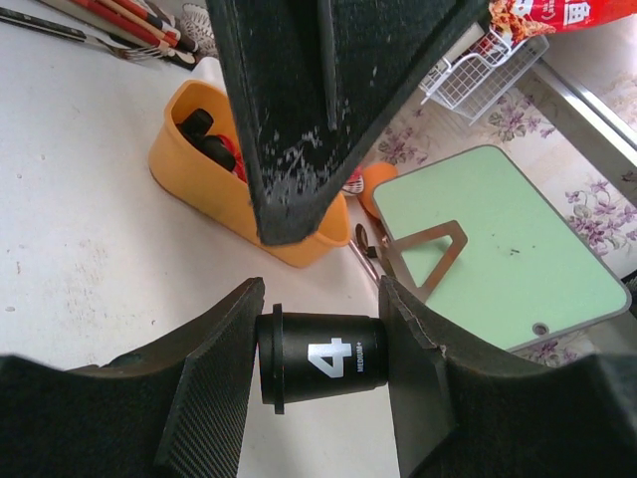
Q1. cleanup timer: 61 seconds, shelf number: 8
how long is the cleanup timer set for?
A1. the cleanup timer is set for 61 seconds.

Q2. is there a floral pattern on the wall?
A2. yes, there is

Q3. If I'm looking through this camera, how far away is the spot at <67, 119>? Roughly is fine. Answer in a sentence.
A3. It's 36cm away.

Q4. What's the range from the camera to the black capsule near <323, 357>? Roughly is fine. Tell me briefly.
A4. 13cm from the camera.

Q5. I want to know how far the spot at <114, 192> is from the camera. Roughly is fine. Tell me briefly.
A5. Around 35cm.

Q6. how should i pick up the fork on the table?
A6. grab it by the handle and keep your fingers off the prongs.

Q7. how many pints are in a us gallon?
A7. 8 pints

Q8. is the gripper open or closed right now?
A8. closed around something

